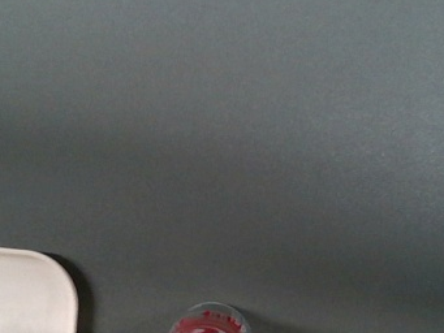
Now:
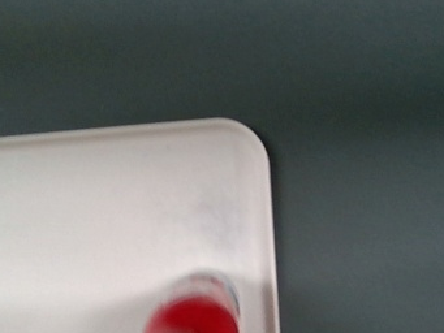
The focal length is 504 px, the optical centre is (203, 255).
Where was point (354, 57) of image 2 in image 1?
[194, 206]
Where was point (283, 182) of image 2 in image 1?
[96, 328]
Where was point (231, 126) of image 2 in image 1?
[46, 258]
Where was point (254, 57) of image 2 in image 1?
[84, 186]
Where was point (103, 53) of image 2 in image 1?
out of view
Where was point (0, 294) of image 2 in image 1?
out of view
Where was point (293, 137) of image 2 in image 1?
[114, 281]
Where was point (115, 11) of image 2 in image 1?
out of view
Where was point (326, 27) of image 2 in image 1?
[167, 167]
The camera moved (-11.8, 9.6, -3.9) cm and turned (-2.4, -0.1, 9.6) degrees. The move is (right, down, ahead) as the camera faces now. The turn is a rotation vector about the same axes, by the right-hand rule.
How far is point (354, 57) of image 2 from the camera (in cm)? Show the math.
In image 1: (194, 206)
Lens distortion: small
Without the rotation = (194, 206) rotated by (2.4, 0.1, -9.6) degrees = (185, 187)
Disparity in x = 185 - 354 = -169 px
Pixels from centre = 185 - 203 = -18 px
Depth = (focal length × move right - pixels from centre × move ahead) / disparity = (504 × (-11.8) - (-18) × (-3.9)) / (-169) = (-5947.2 - 70.2) / (-169) = -6017.4 / (-169) = 35.6 cm
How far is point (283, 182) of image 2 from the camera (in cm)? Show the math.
In image 1: (96, 328)
Lens distortion: small
Without the rotation = (96, 328) rotated by (2.4, 0.1, -9.6) degrees = (109, 323)
Disparity in x = 109 - 283 = -174 px
Pixels from centre = 109 - 203 = -94 px
Depth = (focal length × move right - pixels from centre × move ahead) / disparity = (504 × (-11.8) - (-94) × (-3.9)) / (-174) = (-5947.2 - 366.6) / (-174) = -6313.8 / (-174) = 36.3 cm
